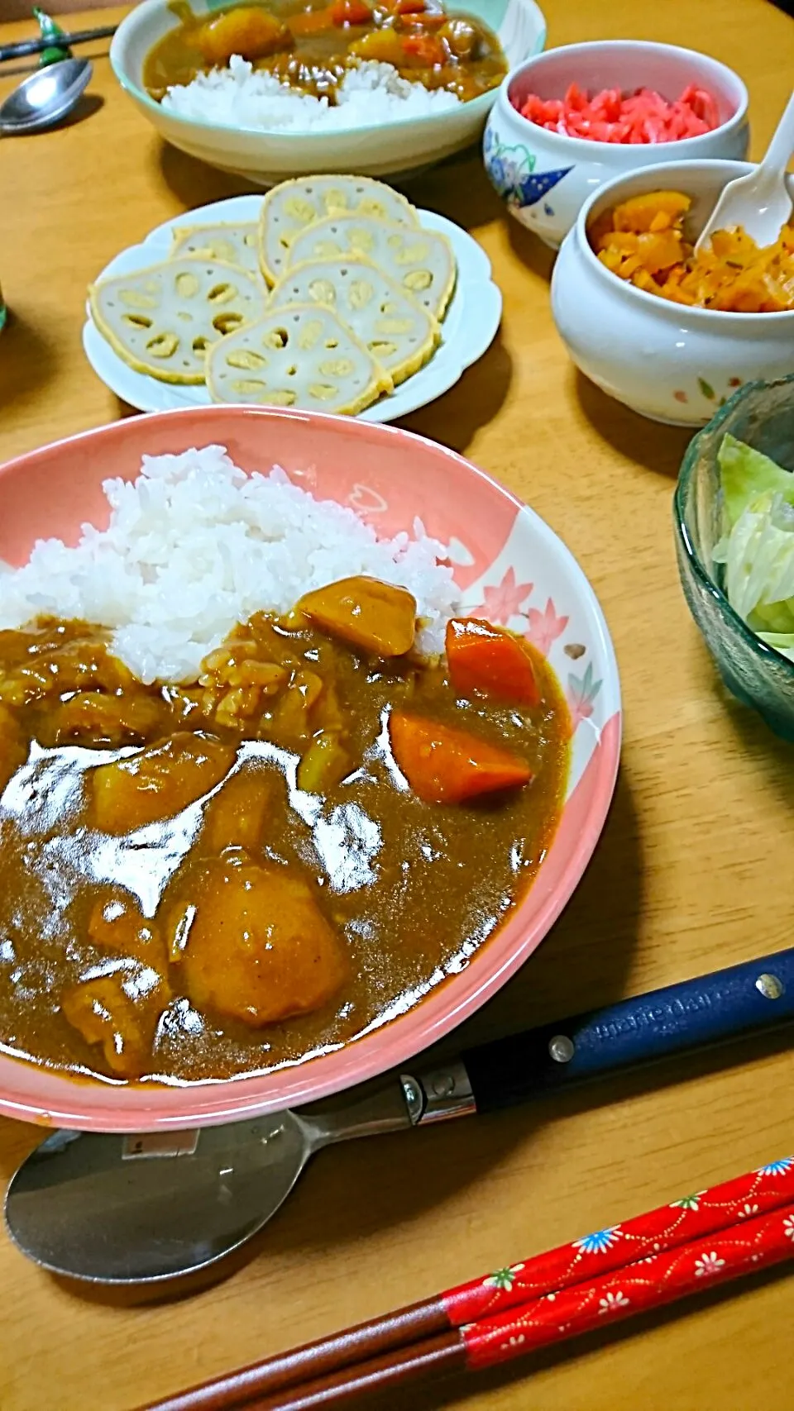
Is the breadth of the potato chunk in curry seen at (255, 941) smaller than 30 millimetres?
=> no
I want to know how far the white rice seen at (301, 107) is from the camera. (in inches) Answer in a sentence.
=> Looking through the camera, the white rice seen at (301, 107) is about 24.1 inches away.
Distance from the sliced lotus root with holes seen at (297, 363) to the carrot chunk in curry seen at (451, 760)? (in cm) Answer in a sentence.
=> Going straight from the carrot chunk in curry seen at (451, 760) to the sliced lotus root with holes seen at (297, 363) covers 19.0 centimetres.
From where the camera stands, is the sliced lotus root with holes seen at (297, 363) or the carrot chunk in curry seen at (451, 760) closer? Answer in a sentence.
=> Of the sliced lotus root with holes seen at (297, 363) and the carrot chunk in curry seen at (451, 760), nearest the camera position is the carrot chunk in curry.
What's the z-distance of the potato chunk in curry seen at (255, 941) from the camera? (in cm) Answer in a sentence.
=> Measured from the camera, the potato chunk in curry seen at (255, 941) is 34.6 centimetres away.
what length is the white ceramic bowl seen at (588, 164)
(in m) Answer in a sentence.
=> Tip to tip, the white ceramic bowl seen at (588, 164) measures about 0.110 metres.
